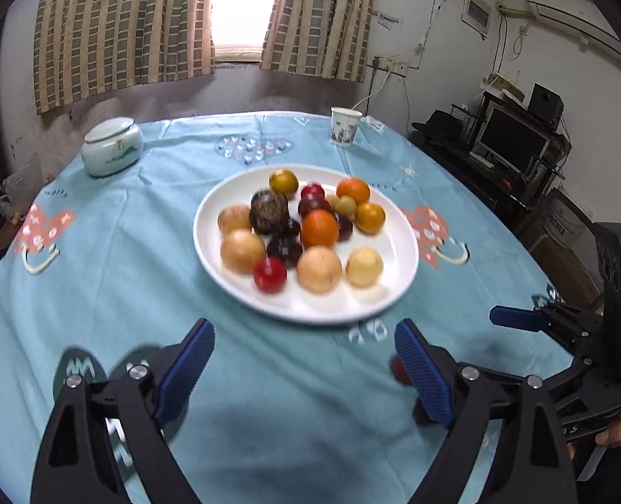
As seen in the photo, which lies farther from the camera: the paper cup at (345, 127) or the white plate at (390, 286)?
the paper cup
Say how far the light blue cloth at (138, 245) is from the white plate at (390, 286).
around 28.9 cm
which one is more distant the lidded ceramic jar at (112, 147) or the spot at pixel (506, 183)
the spot at pixel (506, 183)
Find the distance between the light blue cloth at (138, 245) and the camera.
around 25.1 cm
